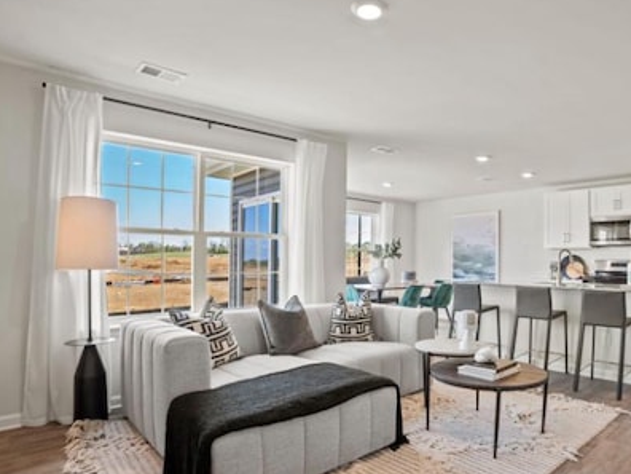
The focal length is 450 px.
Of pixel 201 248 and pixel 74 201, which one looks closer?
pixel 74 201

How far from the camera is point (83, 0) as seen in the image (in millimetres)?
2472

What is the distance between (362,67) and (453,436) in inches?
96.5

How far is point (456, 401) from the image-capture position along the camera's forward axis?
3.33 meters

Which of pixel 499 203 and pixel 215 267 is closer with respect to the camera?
pixel 215 267

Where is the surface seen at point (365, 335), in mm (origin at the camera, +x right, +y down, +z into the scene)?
(438, 839, 3728)

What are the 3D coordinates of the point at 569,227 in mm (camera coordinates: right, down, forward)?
(3923, -153, 6464)

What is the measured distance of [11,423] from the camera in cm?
317

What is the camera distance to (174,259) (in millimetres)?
3943

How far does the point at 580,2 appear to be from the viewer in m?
2.09

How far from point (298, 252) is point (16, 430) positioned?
2406mm

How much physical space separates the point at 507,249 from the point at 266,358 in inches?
228

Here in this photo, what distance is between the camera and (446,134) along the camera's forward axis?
446 cm

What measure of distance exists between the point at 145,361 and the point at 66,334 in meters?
0.92

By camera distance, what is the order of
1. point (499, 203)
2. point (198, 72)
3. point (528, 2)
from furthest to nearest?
point (499, 203) > point (198, 72) > point (528, 2)

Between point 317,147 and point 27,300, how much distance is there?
2.64 meters

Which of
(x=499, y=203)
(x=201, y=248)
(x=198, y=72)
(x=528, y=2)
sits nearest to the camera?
(x=528, y=2)

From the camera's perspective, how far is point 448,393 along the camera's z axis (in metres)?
3.55

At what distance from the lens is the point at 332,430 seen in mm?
2305

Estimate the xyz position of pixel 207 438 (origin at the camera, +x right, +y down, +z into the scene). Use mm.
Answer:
(-447, 861, 1949)

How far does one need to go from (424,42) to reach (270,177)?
223cm

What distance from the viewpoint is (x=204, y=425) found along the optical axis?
6.65 feet

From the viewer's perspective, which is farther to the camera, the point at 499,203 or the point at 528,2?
the point at 499,203
